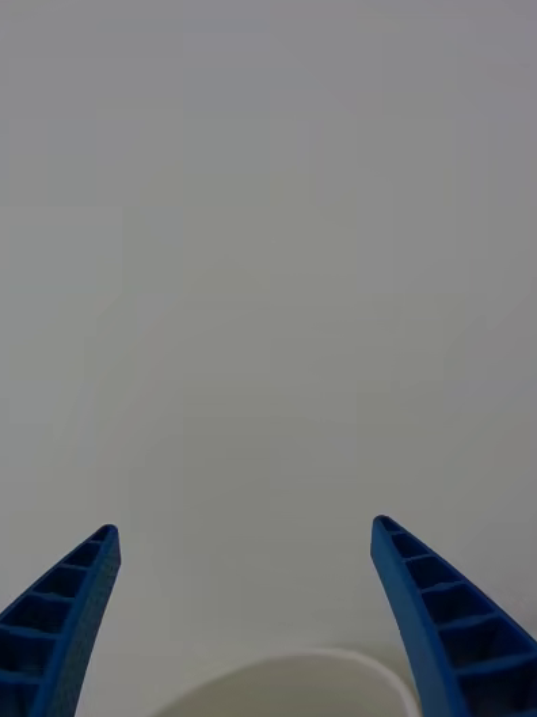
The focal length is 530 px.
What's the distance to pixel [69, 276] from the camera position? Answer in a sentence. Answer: Relative to the camera, pixel [69, 276] sits at a depth of 0.374 m.
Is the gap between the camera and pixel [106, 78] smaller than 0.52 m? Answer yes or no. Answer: yes
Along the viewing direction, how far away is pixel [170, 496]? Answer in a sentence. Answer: The camera is separated from pixel [170, 496] by 0.360 m.
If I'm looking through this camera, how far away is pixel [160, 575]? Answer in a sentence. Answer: The scene depth at pixel [160, 575] is 0.370 m.
